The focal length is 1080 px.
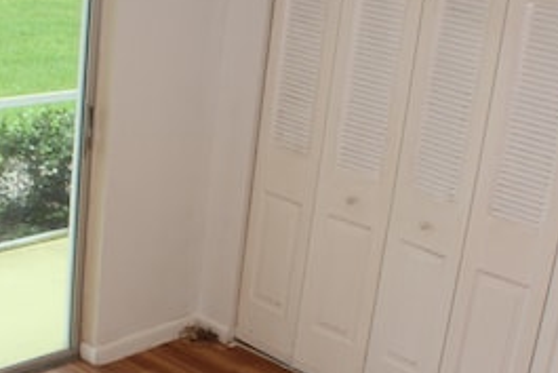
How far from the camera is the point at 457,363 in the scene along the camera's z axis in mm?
4914

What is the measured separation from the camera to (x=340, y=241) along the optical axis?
5.23 metres

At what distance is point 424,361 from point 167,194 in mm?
1499

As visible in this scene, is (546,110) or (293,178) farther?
(293,178)

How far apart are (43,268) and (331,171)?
1.47 metres

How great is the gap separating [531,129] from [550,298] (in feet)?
2.32

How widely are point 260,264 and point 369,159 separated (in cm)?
89

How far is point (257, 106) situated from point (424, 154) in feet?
3.08

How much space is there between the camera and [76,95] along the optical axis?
16.6 ft

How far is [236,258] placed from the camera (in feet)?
18.4

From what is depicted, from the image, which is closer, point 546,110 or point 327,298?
point 546,110

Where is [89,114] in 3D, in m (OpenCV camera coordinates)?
(-0.89, -0.34, 5.07)

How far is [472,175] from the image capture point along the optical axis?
15.6 ft

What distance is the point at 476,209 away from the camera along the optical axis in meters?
4.76

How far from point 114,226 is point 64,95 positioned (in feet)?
2.20

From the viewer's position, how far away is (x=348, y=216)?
517 centimetres

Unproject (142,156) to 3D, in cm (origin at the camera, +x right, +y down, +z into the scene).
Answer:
(-66, -14, 522)

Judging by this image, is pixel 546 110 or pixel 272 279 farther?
pixel 272 279

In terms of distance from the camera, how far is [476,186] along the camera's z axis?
474 cm

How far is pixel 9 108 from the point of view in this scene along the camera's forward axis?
4800 mm

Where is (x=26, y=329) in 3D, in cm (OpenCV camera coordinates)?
(-124, 70, 519)
